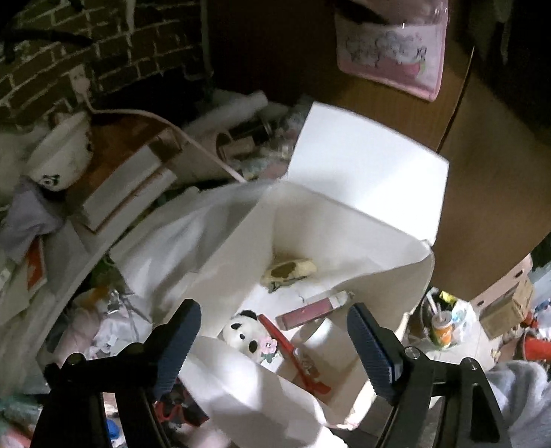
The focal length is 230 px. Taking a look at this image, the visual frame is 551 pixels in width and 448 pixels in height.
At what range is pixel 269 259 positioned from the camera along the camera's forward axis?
0.278 meters

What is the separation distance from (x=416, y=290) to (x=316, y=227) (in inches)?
4.33

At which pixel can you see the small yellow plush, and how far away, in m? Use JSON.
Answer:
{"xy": [290, 270], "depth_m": 0.273}

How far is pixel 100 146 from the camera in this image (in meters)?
0.239

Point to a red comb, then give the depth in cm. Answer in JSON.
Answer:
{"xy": [290, 354], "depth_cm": 22.6}

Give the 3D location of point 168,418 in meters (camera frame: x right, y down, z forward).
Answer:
(-0.106, 0.190, 0.147)

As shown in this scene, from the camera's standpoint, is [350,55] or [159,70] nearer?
[350,55]

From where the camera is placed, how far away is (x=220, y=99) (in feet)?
1.771

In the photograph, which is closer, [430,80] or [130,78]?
[430,80]

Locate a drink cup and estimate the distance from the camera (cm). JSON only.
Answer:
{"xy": [441, 323], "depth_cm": 64.1}

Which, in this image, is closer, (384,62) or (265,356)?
(265,356)

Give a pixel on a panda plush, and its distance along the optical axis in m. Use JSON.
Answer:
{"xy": [243, 335], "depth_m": 0.225}

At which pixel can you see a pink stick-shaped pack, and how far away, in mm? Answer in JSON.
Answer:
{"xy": [311, 310], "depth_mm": 263}

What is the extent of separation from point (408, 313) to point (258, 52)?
1.850 feet

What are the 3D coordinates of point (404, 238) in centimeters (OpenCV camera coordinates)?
(11.1, 1.1, 17.7)

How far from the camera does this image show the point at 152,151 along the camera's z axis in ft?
0.811

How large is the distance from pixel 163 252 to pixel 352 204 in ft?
0.514

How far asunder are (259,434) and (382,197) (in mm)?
198

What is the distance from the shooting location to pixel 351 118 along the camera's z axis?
0.163 meters

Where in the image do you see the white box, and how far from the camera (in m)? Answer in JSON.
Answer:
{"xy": [346, 228], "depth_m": 0.203}

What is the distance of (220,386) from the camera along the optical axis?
11.0 cm

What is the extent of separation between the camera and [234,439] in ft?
0.370

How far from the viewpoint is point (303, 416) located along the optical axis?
106mm
